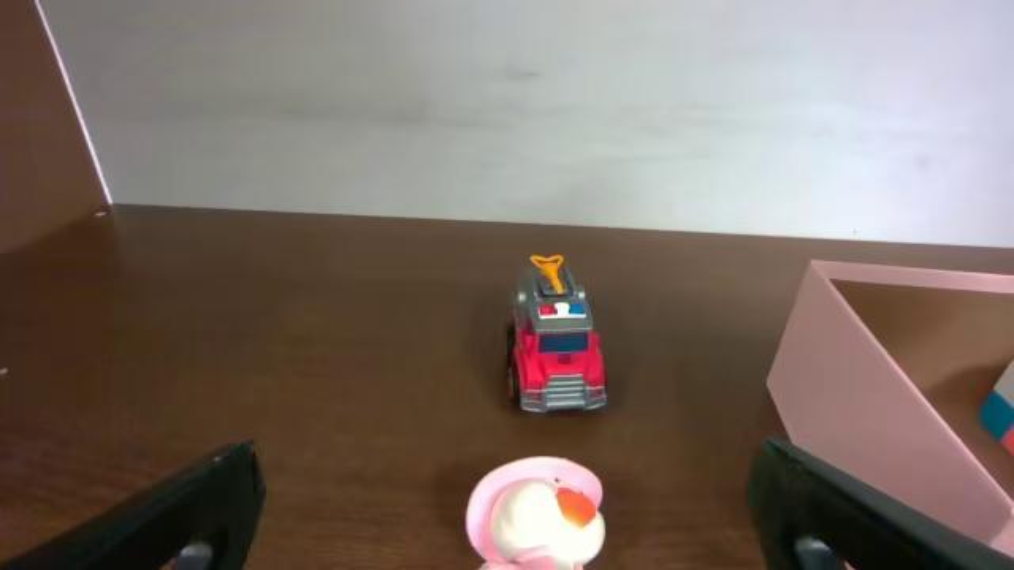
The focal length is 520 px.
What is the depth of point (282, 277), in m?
0.50
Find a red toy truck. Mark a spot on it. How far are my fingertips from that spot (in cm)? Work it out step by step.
Where the fingertips would meet: at (503, 468), depth: about 9.5 cm
Red toy truck: at (555, 355), depth: about 33.5 cm
Forward = object depth - fingertip depth = 33.5 - 9.5 = 24.0 cm
Right of the fingertips: about 3.1 cm
Down from the fingertips: about 1.1 cm
Distance = sqrt(forward^2 + right^2 + down^2) = sqrt(24.0^2 + 3.1^2 + 1.1^2) = 24.2 cm
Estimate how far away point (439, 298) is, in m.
0.47
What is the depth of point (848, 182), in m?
0.57
